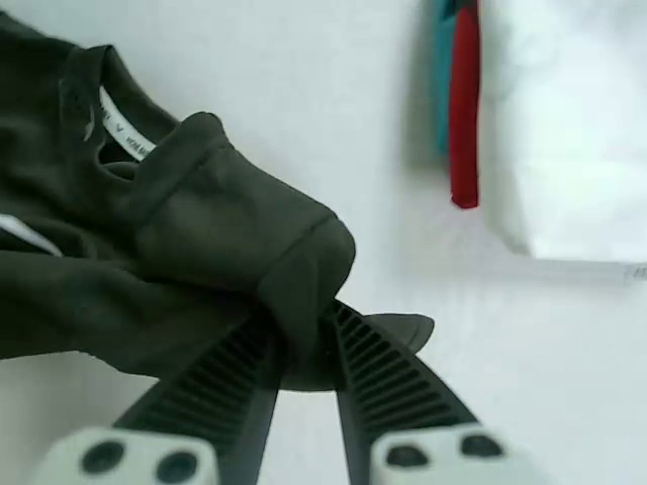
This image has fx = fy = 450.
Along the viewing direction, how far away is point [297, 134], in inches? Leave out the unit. 9.7
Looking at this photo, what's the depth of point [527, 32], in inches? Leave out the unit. 7.6
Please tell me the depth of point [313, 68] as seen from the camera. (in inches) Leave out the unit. 9.6
